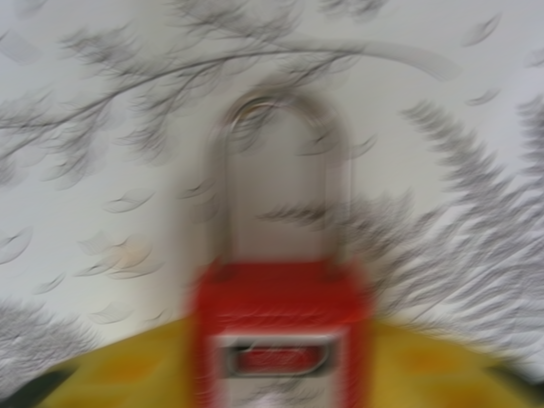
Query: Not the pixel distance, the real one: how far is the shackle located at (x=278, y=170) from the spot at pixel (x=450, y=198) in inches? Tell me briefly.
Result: Around 1.8 inches, point to point.
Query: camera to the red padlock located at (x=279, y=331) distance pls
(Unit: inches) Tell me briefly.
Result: I'd say 2.8 inches.
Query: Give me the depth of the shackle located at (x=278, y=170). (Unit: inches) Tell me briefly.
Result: The shackle located at (x=278, y=170) sits about 3.3 inches away.
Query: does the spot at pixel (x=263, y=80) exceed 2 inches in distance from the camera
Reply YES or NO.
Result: YES.
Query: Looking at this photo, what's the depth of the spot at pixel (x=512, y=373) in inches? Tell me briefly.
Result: The camera is 2.4 inches from the spot at pixel (x=512, y=373).
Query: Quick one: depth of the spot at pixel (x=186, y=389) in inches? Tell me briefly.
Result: Its depth is about 3.0 inches.
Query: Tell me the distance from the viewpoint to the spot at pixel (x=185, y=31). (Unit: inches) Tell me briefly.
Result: That's 3.0 inches.
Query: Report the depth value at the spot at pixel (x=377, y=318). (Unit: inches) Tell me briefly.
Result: The depth is 3.3 inches.
